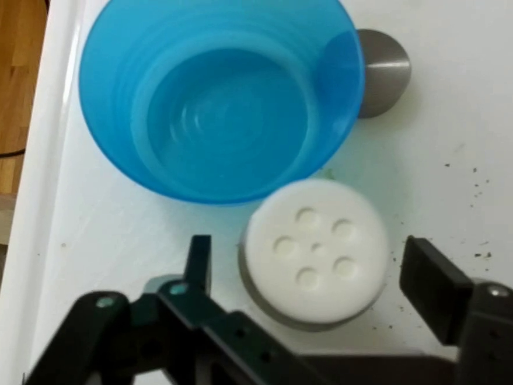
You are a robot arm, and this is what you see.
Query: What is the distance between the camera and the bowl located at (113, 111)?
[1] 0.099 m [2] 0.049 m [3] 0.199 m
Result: [3]
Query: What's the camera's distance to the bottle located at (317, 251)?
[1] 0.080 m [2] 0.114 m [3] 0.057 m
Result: [2]
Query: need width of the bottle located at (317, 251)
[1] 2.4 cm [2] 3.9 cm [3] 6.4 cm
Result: [2]
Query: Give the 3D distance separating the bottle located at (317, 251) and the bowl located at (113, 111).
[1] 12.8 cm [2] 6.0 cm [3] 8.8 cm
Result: [1]
